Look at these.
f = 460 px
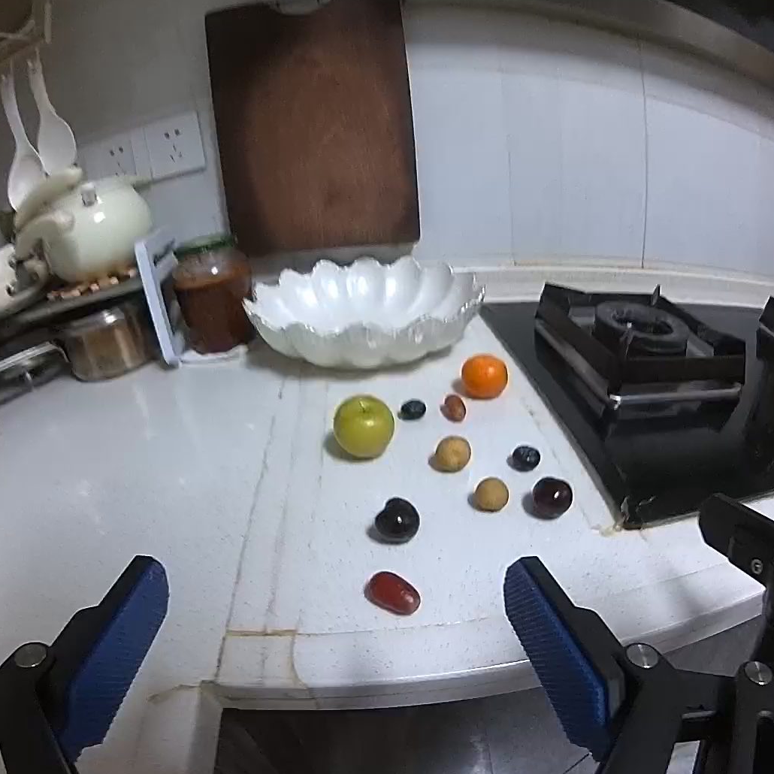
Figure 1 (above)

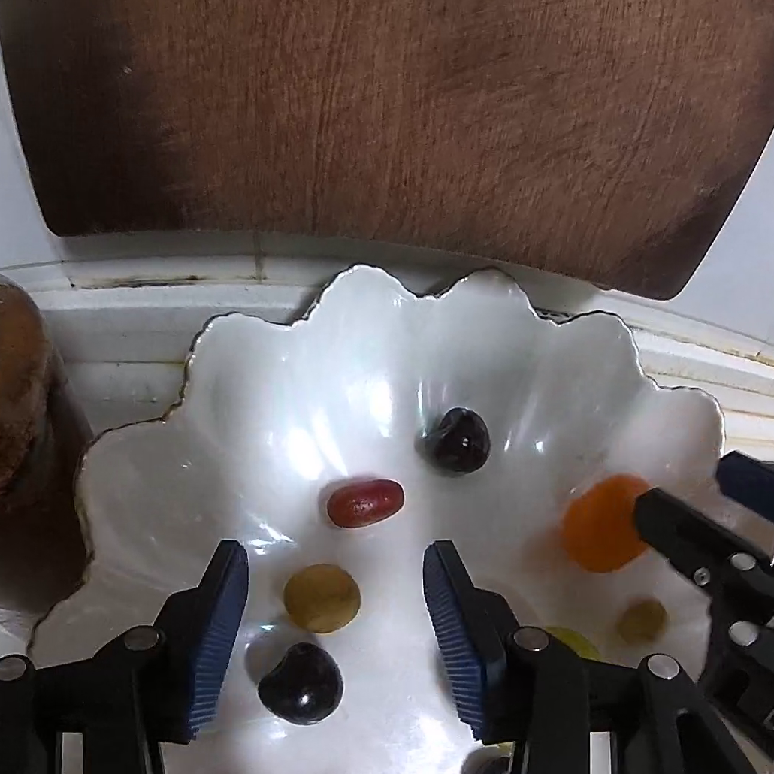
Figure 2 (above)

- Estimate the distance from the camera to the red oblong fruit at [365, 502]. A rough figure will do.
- 18 cm
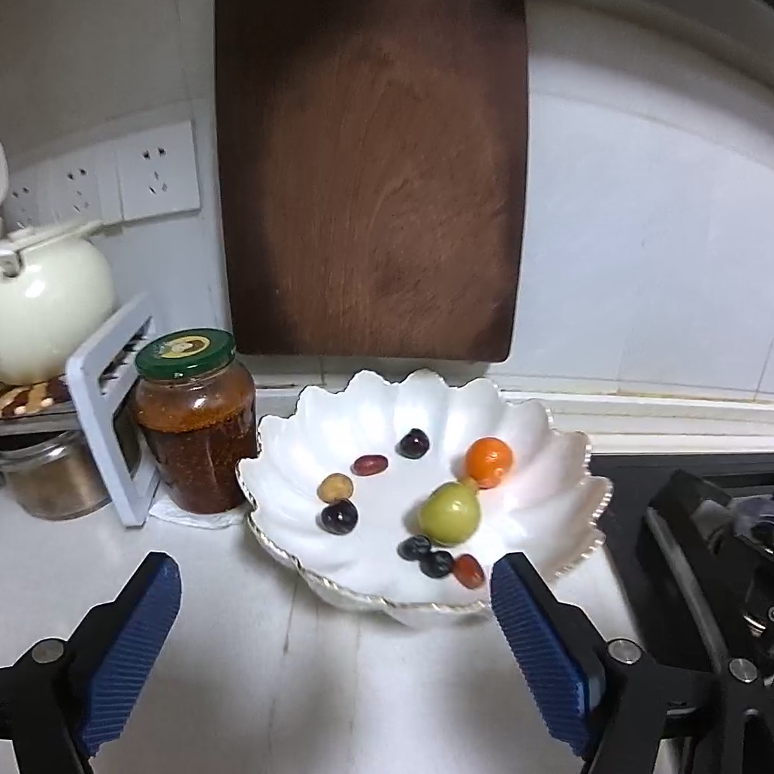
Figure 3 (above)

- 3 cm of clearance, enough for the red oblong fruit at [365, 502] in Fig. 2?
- Yes
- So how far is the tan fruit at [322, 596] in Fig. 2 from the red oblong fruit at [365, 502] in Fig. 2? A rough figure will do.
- 4 cm
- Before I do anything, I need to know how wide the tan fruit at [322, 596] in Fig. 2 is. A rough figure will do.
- 3 cm
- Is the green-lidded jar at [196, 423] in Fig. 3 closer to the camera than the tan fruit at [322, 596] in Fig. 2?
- No
